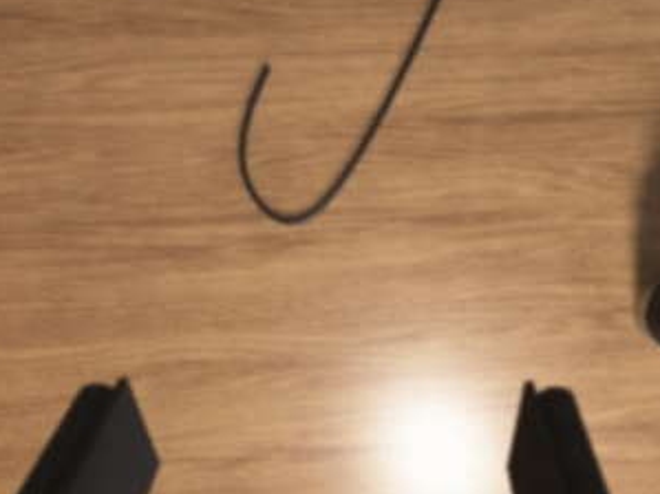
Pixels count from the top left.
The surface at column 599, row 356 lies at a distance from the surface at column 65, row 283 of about 371mm.
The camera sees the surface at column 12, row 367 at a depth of 377mm.
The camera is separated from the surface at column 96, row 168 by 359mm.
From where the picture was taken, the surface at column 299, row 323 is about 374mm away.
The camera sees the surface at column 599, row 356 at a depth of 380mm.
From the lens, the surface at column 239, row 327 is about 375mm away.
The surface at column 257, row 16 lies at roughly 347mm from the camera.
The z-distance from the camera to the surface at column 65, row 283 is 370mm.
